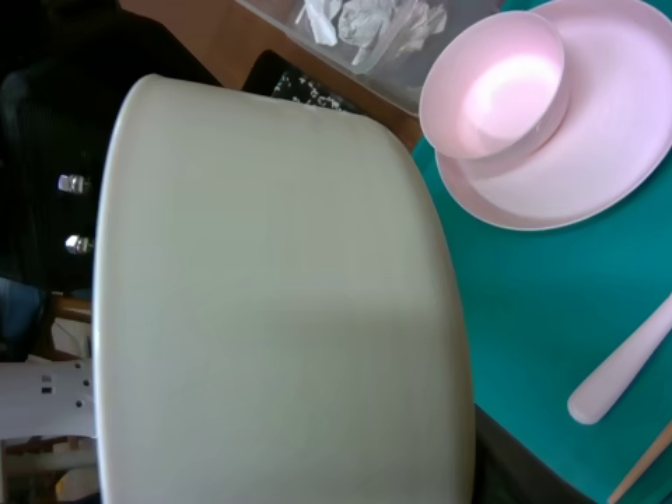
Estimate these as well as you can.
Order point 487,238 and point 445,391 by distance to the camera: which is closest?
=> point 445,391
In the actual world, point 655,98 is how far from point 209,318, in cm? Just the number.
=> 35.1
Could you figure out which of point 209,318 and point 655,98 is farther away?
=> point 655,98
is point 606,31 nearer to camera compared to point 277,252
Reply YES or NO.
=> NO
